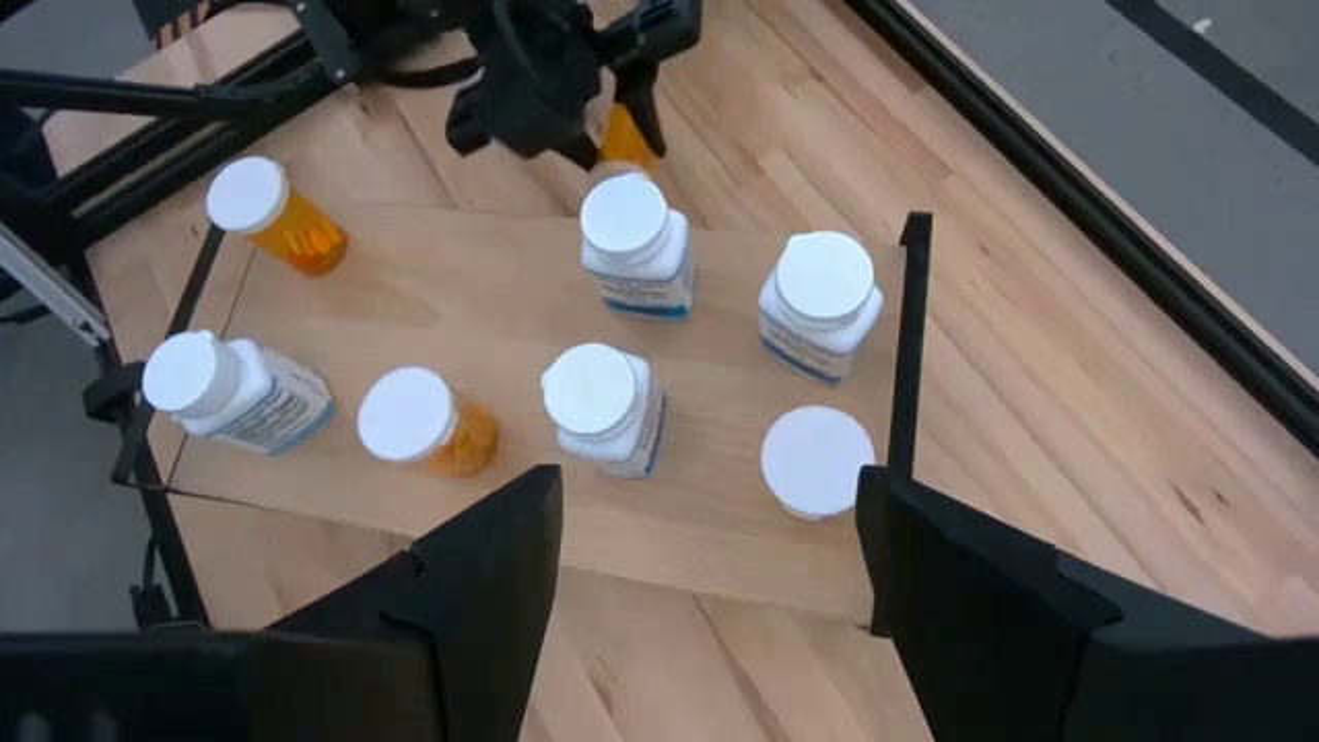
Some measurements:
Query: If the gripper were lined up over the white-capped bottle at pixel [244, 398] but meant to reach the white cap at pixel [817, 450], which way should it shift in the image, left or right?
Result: Right.
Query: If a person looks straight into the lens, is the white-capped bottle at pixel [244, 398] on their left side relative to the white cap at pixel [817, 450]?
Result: No.
